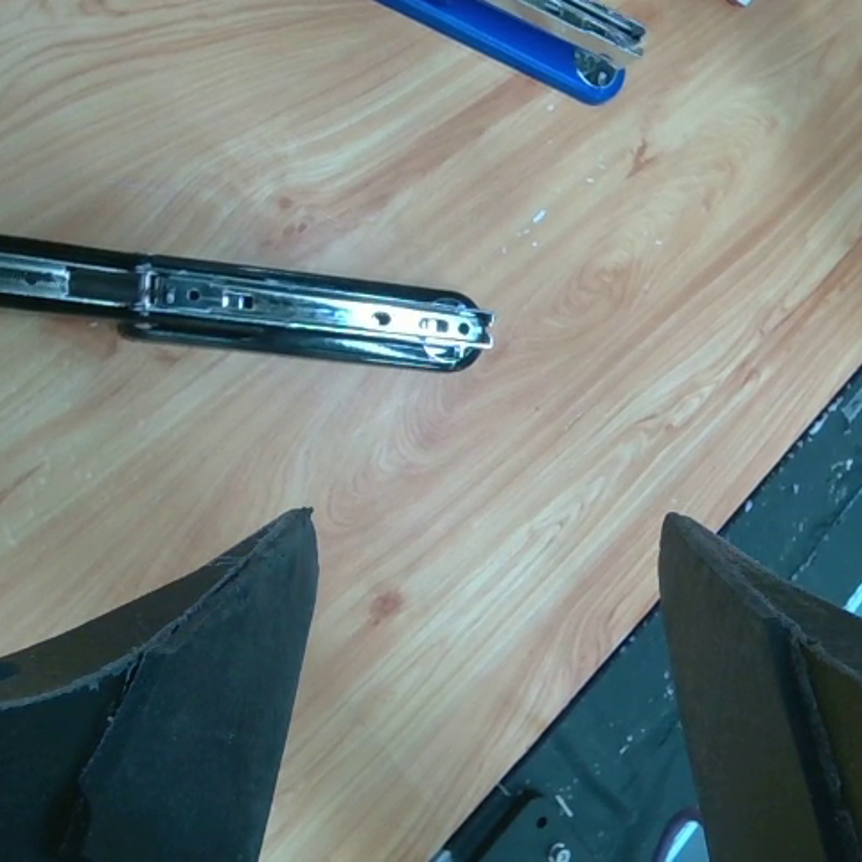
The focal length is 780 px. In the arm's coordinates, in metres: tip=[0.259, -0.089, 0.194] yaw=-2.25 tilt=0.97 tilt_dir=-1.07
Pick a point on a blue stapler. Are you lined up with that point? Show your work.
Blue stapler: at (566, 40)
Going straight down, the gripper lands at: (259, 467)
Gap right in the picture: about 0.141 m
Gap up in the picture: about 0.205 m
Picture right, in the arm's axes = (cos(yaw), sin(yaw)) = (cos(-2.25), sin(-2.25)) = (-0.628, -0.778)
Picture up, in the arm's axes = (-sin(yaw), cos(yaw)) = (0.778, -0.628)
Move = gap right * picture right + gap up * picture up = 0.141 * (-0.628, -0.778) + 0.205 * (0.778, -0.628) = (0.071, -0.238) m
New position = tip + move = (0.259, -0.089) + (0.071, -0.238) = (0.330, -0.327) m
Length of the move = sqrt(0.071^2 + (-0.238)^2) = 0.248 m
Lined up (within 0.02 m)? 0.248 >= 0.02, so no
